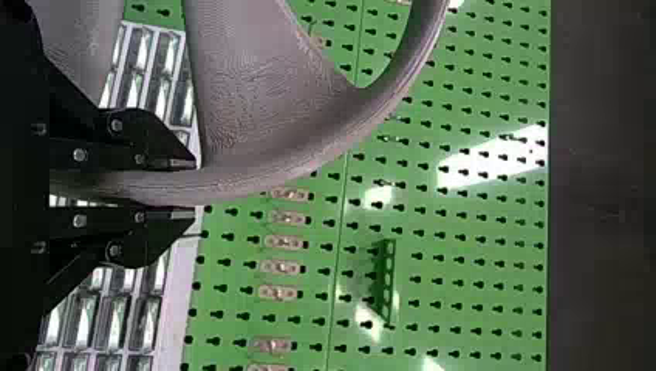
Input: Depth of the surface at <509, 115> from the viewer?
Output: Maybe 80.0 cm.
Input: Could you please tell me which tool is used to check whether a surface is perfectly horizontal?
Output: A spirit level.
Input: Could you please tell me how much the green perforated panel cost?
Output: Sorry, the photo can't tell me that.
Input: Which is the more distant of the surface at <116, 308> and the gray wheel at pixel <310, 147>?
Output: That's the surface at <116, 308>.
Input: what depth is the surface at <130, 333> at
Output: The camera is 47.4 cm from the surface at <130, 333>.
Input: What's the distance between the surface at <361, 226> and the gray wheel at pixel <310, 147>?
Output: 58.0 cm
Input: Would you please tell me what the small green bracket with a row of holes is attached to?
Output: The small green bracket is on the green perforated panel.
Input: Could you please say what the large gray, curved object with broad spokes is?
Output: A gray wheel.
